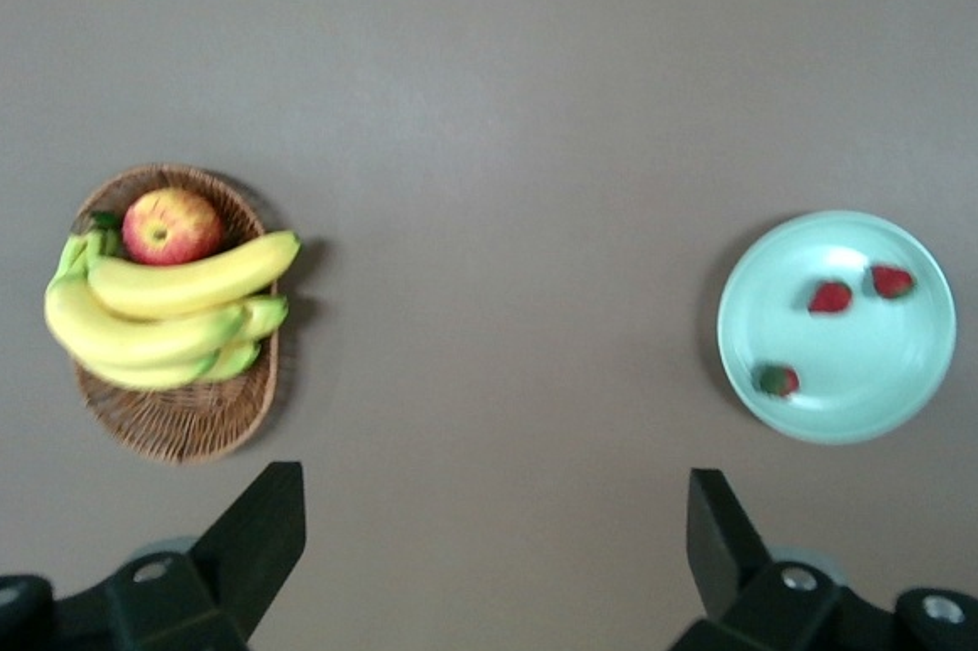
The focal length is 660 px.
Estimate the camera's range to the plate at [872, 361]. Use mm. 578 millimetres.
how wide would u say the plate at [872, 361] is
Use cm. 20 centimetres.
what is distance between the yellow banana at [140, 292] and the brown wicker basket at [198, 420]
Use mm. 158 millimetres.
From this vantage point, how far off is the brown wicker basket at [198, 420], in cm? 63 centimetres.
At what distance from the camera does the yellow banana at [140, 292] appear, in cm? 53 centimetres.
